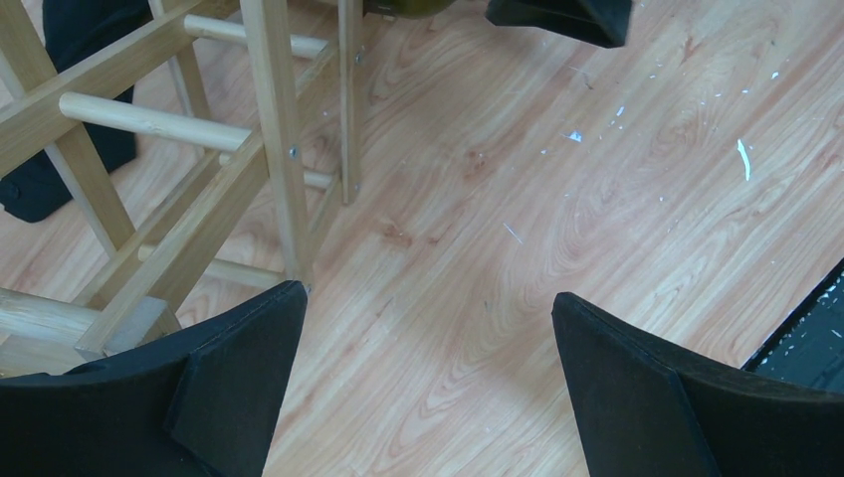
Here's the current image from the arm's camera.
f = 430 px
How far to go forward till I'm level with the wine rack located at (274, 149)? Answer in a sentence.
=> Moving straight along its axis, the tool tip reaches the level of the wine rack located at (274, 149) after 2.8 in.
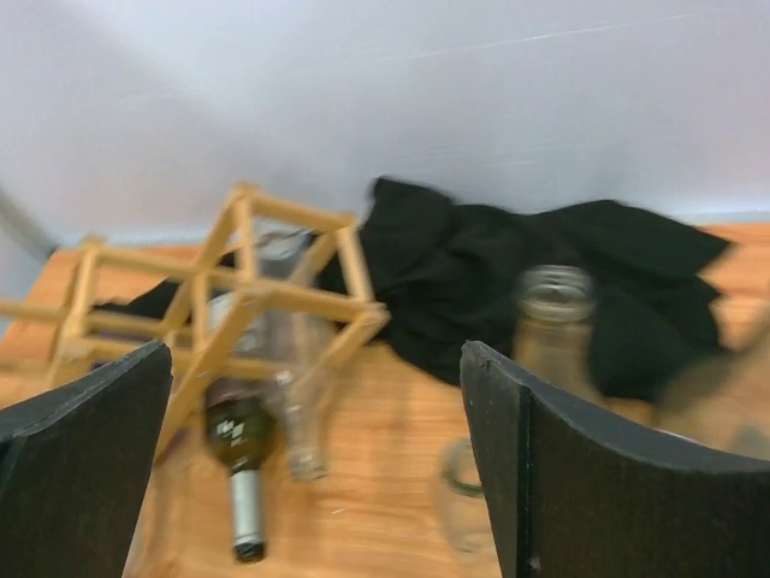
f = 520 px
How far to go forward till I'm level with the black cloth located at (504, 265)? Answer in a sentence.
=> Moving straight along its axis, the tool tip reaches the level of the black cloth located at (504, 265) after 11.4 in.
